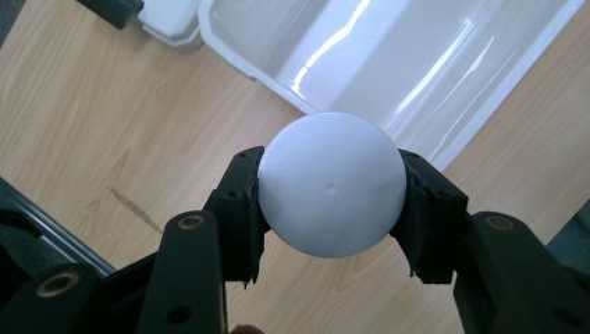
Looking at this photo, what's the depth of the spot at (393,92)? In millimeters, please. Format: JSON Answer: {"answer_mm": 294}
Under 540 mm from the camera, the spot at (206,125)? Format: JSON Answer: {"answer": true}
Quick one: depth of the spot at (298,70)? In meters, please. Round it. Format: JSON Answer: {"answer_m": 0.30}
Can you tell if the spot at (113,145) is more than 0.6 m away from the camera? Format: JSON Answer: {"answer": false}
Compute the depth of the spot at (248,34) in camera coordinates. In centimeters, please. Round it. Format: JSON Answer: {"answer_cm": 28}
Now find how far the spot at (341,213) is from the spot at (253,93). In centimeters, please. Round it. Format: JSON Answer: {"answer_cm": 25}
